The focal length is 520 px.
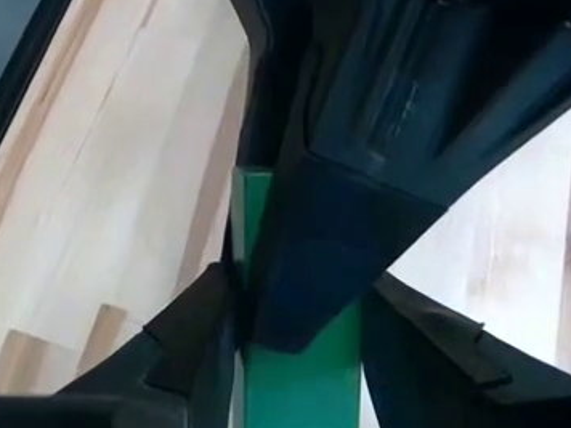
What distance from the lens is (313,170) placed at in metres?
0.08

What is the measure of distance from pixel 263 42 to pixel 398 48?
3.9 centimetres

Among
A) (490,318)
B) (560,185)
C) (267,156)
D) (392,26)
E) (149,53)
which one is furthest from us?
(149,53)

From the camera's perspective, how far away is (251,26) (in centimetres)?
11.0

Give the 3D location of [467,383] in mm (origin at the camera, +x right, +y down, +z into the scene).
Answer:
(22, 20, 65)

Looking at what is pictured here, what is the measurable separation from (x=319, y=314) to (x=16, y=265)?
0.786 feet

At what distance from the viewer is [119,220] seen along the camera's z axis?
283 millimetres

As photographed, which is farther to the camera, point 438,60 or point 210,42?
point 210,42

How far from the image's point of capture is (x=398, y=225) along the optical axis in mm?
85

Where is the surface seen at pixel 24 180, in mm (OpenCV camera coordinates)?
(-152, -20, 293)

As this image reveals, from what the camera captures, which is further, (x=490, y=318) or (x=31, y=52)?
(x=31, y=52)

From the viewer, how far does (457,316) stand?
0.08 metres

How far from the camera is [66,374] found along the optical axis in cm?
25.7

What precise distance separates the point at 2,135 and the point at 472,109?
302 millimetres

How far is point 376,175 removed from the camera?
8.0 cm

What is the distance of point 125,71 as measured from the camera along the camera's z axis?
1.034 feet

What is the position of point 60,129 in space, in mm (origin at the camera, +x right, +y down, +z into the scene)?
(-136, -51, 303)

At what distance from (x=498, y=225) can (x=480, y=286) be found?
0.03 m

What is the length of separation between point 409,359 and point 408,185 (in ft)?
0.09

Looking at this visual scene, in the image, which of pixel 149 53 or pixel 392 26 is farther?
pixel 149 53

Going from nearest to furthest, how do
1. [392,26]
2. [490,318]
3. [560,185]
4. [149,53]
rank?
1. [392,26]
2. [490,318]
3. [560,185]
4. [149,53]

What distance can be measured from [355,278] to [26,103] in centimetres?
29.1

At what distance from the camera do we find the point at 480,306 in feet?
0.86
